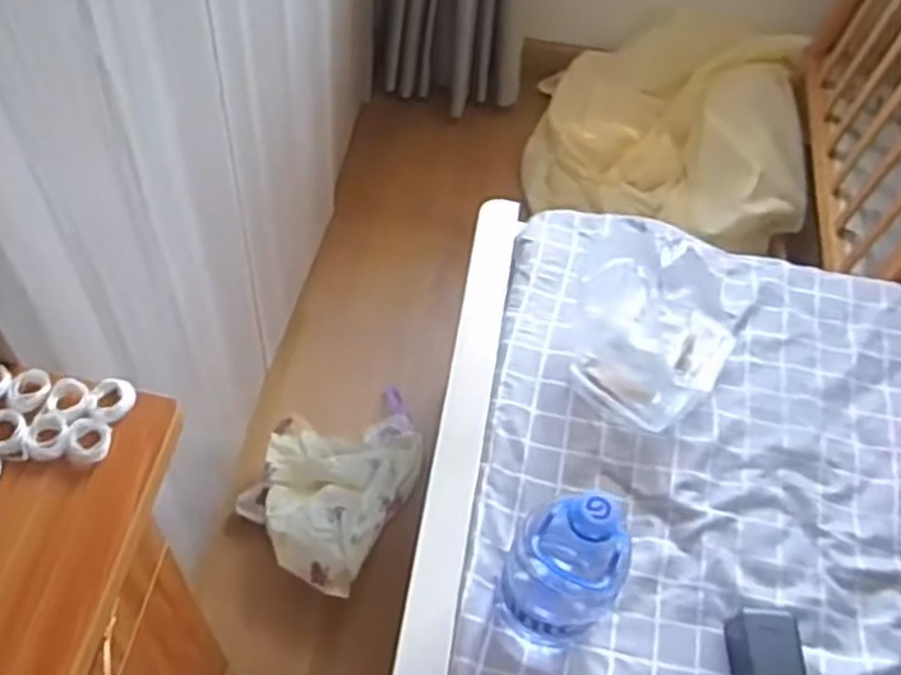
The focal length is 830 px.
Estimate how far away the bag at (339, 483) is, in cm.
132.6
